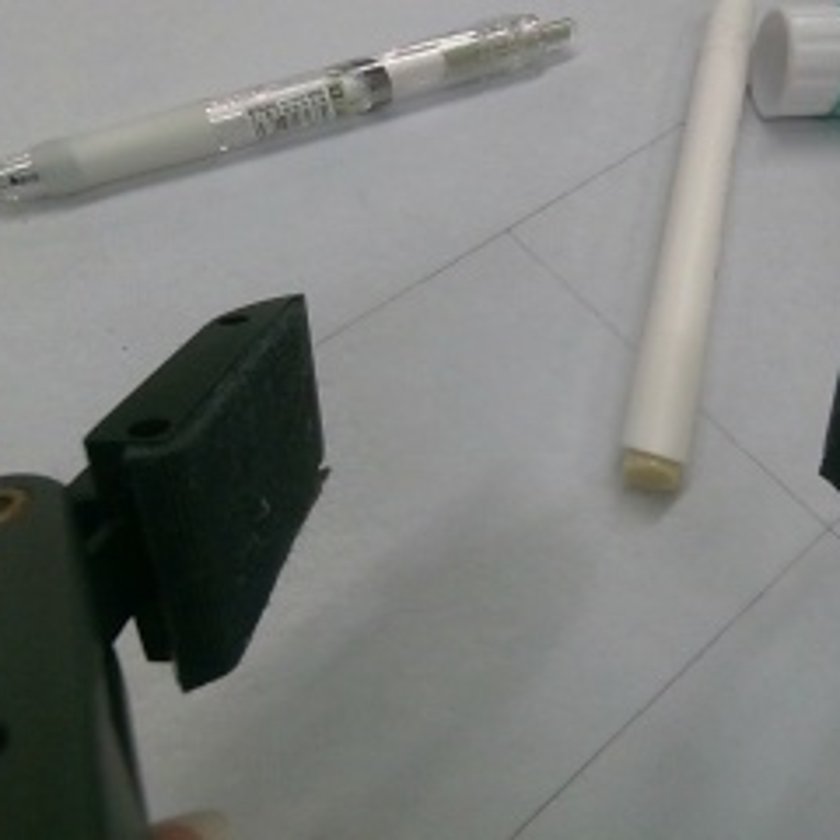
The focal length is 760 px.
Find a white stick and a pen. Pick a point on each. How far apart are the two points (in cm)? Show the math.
White stick: at (670, 344), depth ~ 15.1 cm
Pen: at (260, 113), depth ~ 17.7 cm
Difference across the image ~ 10.7 cm
Depth difference = 17.7 - 15.1 = 2.6 cm
Total distance = sqrt(difference across the image**2 + depth difference**2) = sqrt(10.7**2 + 2.6**2) = 11.0 cm
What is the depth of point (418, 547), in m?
0.134
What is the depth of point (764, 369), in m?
0.155
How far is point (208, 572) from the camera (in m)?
0.075
